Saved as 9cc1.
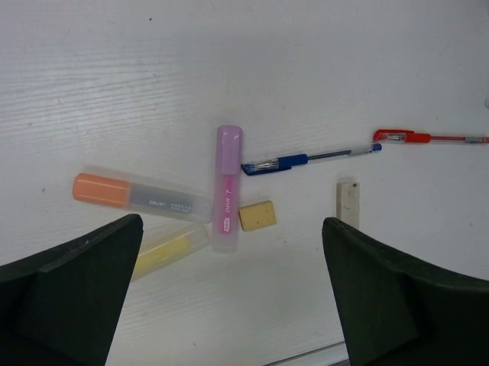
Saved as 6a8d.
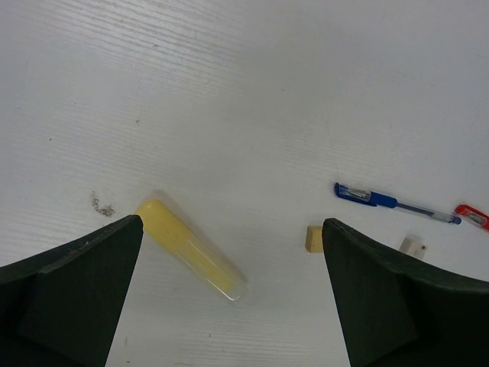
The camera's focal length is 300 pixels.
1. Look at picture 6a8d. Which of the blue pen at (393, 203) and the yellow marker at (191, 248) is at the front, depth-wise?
the yellow marker
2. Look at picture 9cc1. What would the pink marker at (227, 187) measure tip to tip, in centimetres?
approx. 11.9 cm
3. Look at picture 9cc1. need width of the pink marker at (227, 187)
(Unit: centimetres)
approx. 2.3 cm
